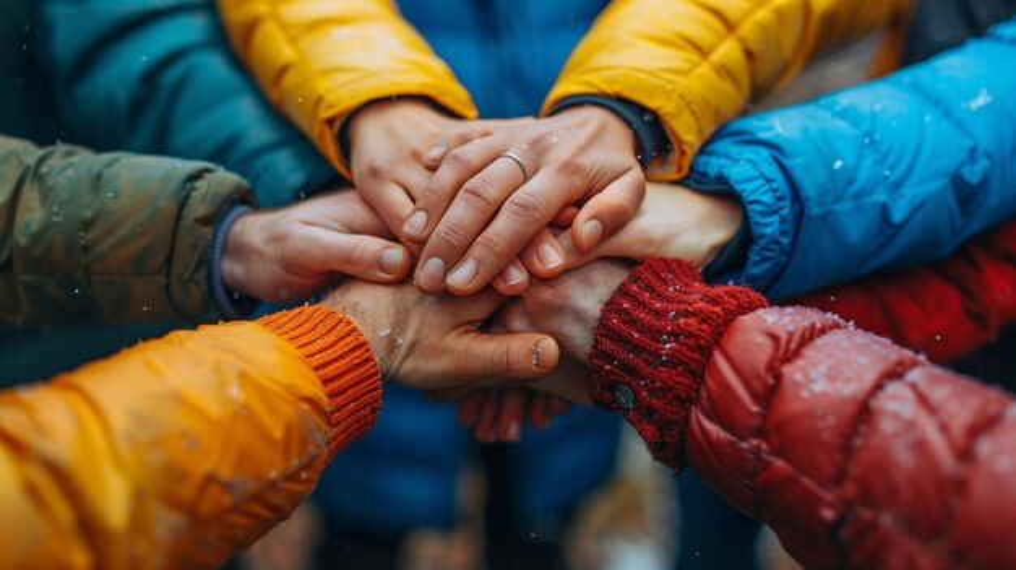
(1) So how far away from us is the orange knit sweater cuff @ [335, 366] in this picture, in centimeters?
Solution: 61.1 centimeters
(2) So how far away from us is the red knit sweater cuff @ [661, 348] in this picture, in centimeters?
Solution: 63.4 centimeters
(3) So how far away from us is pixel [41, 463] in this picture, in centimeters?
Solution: 49.1 centimeters
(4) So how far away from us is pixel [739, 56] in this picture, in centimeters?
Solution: 73.8 centimeters
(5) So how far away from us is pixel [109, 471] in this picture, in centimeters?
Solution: 50.4 centimeters
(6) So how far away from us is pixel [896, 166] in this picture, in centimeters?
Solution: 69.9 centimeters
